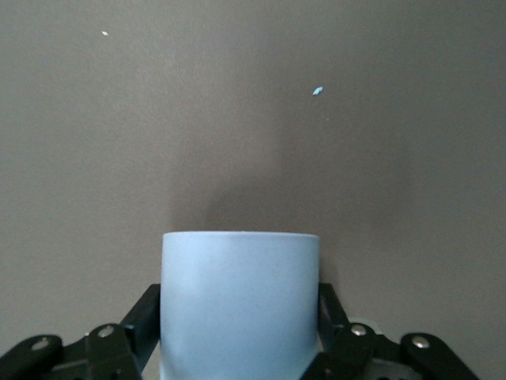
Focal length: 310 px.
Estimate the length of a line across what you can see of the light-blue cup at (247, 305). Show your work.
Physical size ≈ 6.5 cm
Edge pixels: (160, 305), (316, 305)
Apparent size = 316 − 160 = 156 px
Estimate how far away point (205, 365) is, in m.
0.110
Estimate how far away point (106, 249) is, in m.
0.199
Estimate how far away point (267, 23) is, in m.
0.216
